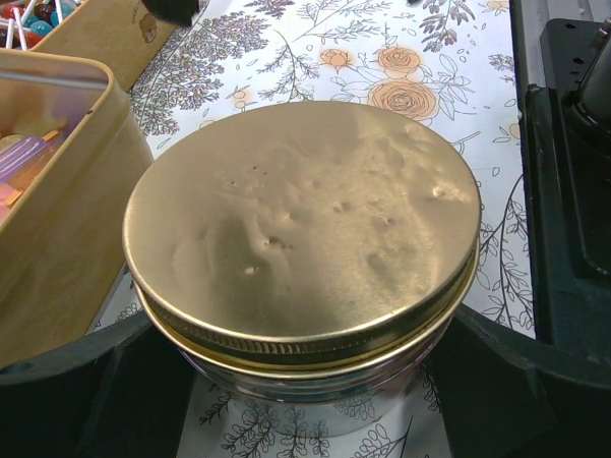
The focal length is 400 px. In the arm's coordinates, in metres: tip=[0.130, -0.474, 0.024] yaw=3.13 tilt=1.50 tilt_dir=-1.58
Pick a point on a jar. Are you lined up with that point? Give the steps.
Jar: pixel (301, 238)
Where the gripper would land if it went straight down: (313, 296)
Gap right in the picture ≈ -0.003 m
Gap up in the picture ≈ -0.022 m (measured parallel to the ground, though from here the point appears above the landing spot)
Picture right, in the arm's axes = (cos(yaw), sin(yaw)) = (cos(3.13), sin(3.13)) = (-1.000, 0.012)
Picture up, in the arm's axes = (-sin(yaw), cos(yaw)) = (-0.012, -1.000)
Move = gap right * picture right + gap up * picture up = -0.003 * (-1.000, 0.012) + (-0.022) * (-0.012, -1.000) = (0.003, 0.022) m
Target = tip + move = (0.130, -0.474) + (0.003, 0.022) = (0.133, -0.452) m
Distance to move = sqrt(0.003^2 + 0.022^2) = 0.022 m
Lined up (within 0.02 m)? 0.022 >= 0.02, so no
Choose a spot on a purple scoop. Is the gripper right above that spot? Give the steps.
Purple scoop: pixel (18, 153)
Where the gripper would land if it went straight down: (313, 296)
Gap right in the picture ≈ -0.133 m
Gap up in the picture ≈ 0.063 m
Picture right, in the arm's axes = (cos(yaw), sin(yaw)) = (cos(3.13), sin(3.13)) = (-1.000, 0.012)
Picture up, in the arm's axes = (-sin(yaw), cos(yaw)) = (-0.012, -1.000)
Move = gap right * picture right + gap up * picture up = -0.133 * (-1.000, 0.012) + 0.063 * (-0.012, -1.000) = (0.132, -0.065) m
Target = tip + move = (0.130, -0.474) + (0.132, -0.065) = (0.262, -0.539) m
Distance to move = sqrt(0.132^2 + (-0.065)^2) = 0.147 m
Lined up (within 0.02 m)? 0.147 >= 0.02, so no
